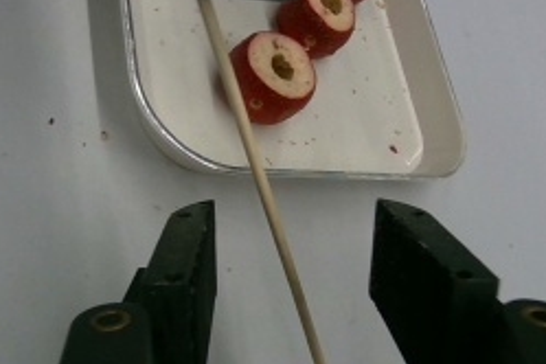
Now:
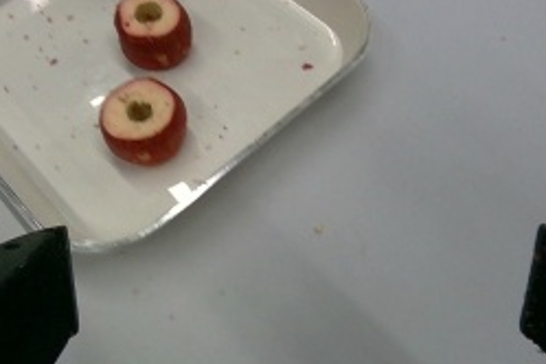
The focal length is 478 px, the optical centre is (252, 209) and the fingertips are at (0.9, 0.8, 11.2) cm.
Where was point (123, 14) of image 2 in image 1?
out of view
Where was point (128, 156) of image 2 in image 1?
[245, 93]
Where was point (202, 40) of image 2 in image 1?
[336, 59]
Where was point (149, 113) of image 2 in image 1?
[288, 76]
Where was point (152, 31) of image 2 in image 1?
[325, 18]
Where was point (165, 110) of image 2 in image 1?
[303, 86]
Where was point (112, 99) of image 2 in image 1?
[267, 37]
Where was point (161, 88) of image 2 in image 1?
[309, 67]
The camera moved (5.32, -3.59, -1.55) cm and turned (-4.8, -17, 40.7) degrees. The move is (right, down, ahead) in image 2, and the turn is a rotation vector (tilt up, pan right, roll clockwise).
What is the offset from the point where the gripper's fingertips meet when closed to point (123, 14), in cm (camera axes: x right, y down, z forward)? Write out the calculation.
Same point in image 1: out of view, so can't triangulate
Depth by eye ≈ 18.2 cm
Right of the camera = (x - centre x) · depth / focal length = (123 - 252) · 18.2 / 478 = -4.9 cm
Down from the camera = (y - centre y) · depth / focal length = (14 - 209) · 18.2 / 478 = -7.4 cm
Offset = (right, down, depth) - fingertips = (-4.9, -7.4, 18.2) - (0.9, 0.8, 11.2) = (-5.8, -8.2, 7.0) cm
If I closed now, would that point be between the fingertips? no
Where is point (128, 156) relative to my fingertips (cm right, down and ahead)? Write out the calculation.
Same point in image 1: (245, 93)
Lens distortion: small
Without the rotation = (245, 93) rotated by (4.8, 17, -40.7) degrees = (287, 36)
Shift in x = 287 - 128 = 159 px
Pixels from centre = 287 - 252 = 35 px
Depth = (focal length · move right - pixels from centre · move ahead) / shift = (478 · 5.32 - 35 · (-1.55)) / 159 = (2542.96 - (-54.25)) / 159 = 2597.21 / 159 = 16.3 cm
Right of the camera = (x - centre x) · depth / focal length = (128 - 252) · 16.3 / 478 = -4.2 cm
Down from the camera = (y - centre y) · depth / focal length = (156 - 209) · 16.3 / 478 = -1.8 cm
Offset = (right, down, depth) - fingertips = (-4.2, -1.8, 16.3) - (0.9, 0.8, 11.2) = (-5.1, -2.6, 5.1) cm
If I closed now, would that point be between the fingertips? no
